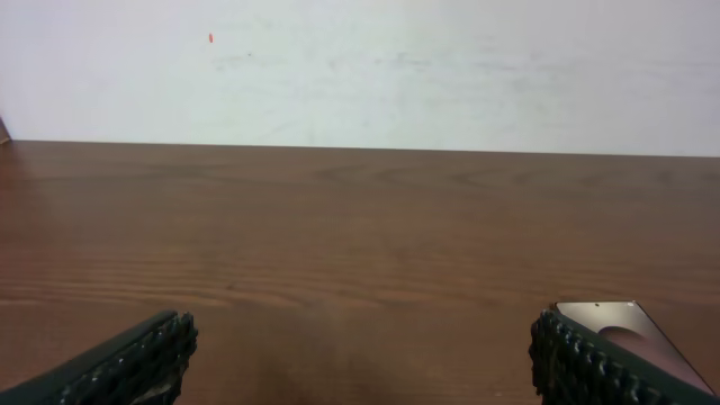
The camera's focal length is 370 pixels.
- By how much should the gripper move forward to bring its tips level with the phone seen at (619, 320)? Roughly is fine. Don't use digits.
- One hundred sixty-two millimetres.
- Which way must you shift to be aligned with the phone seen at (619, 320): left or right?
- Right.
